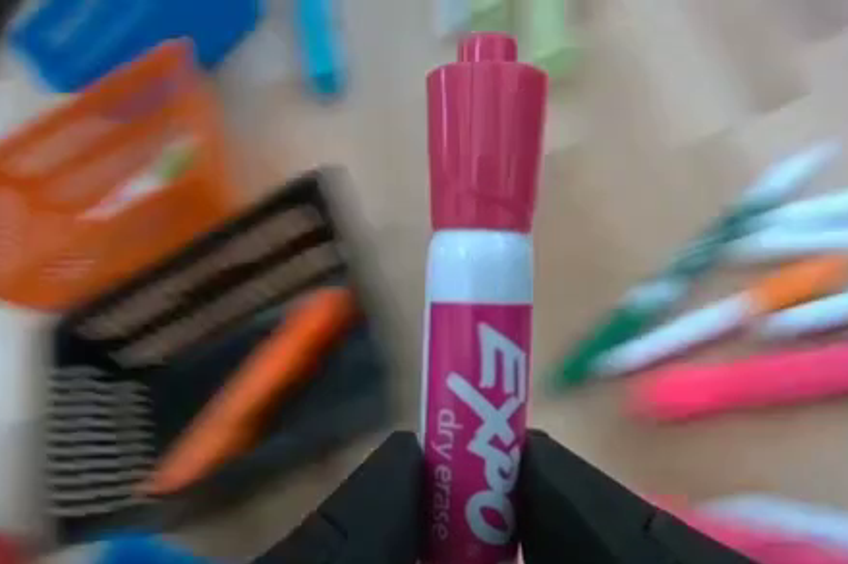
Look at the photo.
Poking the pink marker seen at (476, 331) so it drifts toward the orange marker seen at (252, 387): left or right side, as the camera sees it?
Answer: right
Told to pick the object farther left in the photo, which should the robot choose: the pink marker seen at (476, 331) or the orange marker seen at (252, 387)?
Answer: the orange marker
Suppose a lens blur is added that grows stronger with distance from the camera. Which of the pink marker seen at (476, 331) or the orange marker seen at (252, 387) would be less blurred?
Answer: the pink marker
